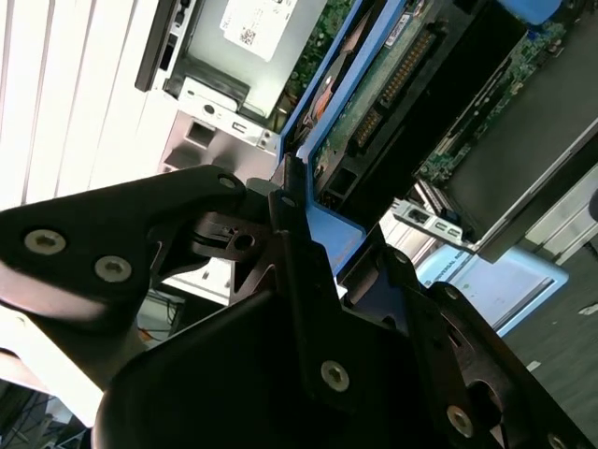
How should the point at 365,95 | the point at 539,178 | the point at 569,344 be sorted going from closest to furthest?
the point at 365,95
the point at 539,178
the point at 569,344

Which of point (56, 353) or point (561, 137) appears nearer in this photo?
point (56, 353)

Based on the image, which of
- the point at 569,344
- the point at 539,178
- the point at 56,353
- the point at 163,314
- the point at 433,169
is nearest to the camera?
the point at 56,353

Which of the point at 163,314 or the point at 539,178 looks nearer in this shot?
the point at 539,178

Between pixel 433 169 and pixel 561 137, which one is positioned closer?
pixel 561 137

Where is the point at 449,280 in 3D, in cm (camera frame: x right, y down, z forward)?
(22.5, 8.7, 54.7)

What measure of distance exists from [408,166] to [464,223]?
0.950ft

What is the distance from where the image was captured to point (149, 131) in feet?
1.539

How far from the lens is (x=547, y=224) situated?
54.4cm

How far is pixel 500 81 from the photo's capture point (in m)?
0.419

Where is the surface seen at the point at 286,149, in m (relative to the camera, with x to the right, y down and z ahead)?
(-0.007, -0.043, 0.220)

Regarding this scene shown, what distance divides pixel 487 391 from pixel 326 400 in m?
0.063

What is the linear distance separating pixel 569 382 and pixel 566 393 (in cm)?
11.6

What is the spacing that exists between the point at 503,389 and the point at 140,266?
0.095m

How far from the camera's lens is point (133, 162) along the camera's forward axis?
1.615 ft

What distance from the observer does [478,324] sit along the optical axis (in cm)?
11.3

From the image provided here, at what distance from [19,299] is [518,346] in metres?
2.297

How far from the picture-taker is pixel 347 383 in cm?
6.8

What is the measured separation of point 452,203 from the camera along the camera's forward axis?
0.443 m

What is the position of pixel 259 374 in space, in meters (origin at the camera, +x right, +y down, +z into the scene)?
(-0.007, 0.028, 0.068)

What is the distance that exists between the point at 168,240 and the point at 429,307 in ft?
0.239

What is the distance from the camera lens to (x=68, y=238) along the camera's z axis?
0.234 feet

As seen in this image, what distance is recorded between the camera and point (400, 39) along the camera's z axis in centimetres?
12.6
